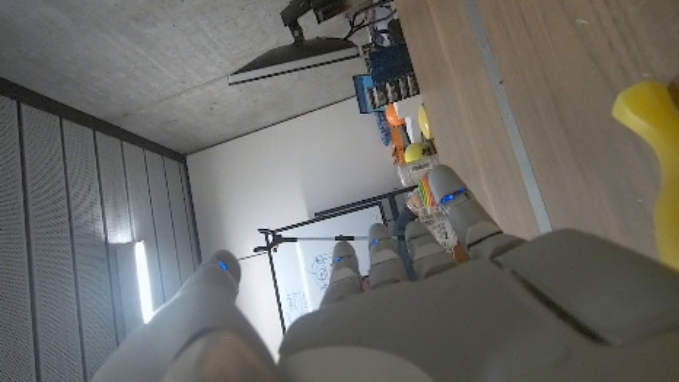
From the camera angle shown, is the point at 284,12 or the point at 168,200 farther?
the point at 168,200

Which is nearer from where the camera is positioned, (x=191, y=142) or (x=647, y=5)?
(x=647, y=5)

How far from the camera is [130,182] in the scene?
1.88 m

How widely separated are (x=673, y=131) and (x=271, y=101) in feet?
7.19

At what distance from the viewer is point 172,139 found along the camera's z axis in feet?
7.38

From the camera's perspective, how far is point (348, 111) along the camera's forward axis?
8.005 feet

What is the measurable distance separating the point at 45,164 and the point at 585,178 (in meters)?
1.92

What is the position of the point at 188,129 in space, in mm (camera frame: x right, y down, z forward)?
(-1071, -400, 2173)

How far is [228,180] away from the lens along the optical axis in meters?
2.49

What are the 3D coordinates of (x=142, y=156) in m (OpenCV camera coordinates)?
(-1.339, -0.212, 2.037)

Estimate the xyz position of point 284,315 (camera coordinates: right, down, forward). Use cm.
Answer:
(-35.7, 73.1, 200.5)

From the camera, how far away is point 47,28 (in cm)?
112.6

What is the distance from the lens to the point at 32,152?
52.01 inches

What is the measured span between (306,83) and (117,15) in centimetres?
111.3

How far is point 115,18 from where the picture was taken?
46.63 inches

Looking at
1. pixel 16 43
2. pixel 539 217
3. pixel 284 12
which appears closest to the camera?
pixel 539 217

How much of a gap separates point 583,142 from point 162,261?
7.396 feet

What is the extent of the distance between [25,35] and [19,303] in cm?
96.5

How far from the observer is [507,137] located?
28.1 cm

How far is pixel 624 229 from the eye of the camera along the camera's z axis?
0.18 m

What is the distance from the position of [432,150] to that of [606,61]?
672mm

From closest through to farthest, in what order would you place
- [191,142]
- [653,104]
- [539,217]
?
[653,104] < [539,217] < [191,142]

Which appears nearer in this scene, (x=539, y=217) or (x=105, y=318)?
(x=539, y=217)
